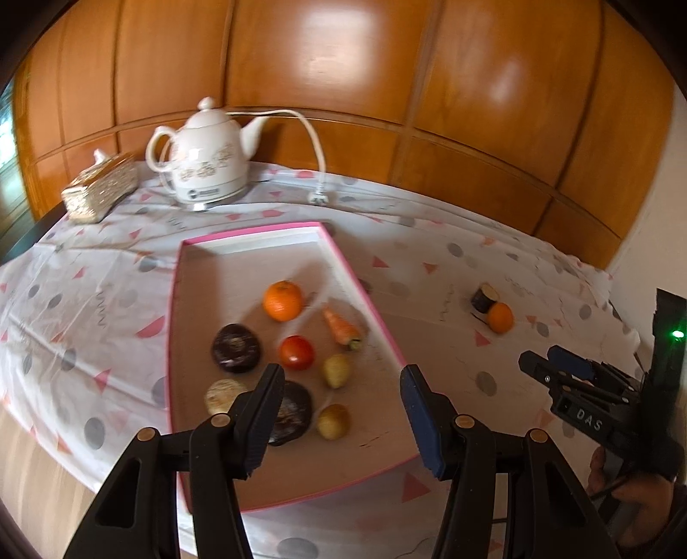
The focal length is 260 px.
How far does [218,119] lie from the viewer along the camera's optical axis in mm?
330

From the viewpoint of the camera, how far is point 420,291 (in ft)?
1.095

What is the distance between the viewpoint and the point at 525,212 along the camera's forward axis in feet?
1.611

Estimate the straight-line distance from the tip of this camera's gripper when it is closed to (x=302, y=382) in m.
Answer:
0.097

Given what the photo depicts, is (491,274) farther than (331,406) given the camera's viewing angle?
Yes

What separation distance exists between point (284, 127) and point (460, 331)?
486mm

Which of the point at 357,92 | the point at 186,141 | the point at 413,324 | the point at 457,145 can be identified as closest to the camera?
the point at 413,324

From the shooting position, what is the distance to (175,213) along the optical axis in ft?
1.231

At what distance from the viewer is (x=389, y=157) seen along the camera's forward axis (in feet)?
1.547

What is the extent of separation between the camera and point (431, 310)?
0.313 meters

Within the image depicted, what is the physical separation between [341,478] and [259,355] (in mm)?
119

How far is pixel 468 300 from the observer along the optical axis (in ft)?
1.127

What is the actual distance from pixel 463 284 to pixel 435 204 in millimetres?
224

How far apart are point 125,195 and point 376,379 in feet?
2.087

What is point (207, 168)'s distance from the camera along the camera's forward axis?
1.157ft

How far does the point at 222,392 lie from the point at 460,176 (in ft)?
1.826

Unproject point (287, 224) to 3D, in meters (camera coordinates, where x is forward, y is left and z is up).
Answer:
(0.335, 0.072, 0.100)

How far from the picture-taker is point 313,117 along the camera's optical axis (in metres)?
0.427

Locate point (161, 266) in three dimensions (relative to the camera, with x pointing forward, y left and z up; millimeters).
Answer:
(289, 237, 44)

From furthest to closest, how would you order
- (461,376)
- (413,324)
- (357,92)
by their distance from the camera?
(357,92), (413,324), (461,376)

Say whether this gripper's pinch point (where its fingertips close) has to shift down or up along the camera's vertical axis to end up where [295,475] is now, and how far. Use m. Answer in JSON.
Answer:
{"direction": "down", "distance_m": 0.093}

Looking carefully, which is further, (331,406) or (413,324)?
(413,324)

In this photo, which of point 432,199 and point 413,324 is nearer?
point 413,324

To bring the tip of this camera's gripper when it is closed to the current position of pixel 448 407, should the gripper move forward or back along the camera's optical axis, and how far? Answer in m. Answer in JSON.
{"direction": "back", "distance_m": 0.047}

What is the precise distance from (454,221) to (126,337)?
55.9cm

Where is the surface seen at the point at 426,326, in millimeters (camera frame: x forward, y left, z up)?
(291, -98, -30)

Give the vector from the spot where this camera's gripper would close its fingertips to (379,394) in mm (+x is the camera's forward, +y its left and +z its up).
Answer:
(87, -33, -47)
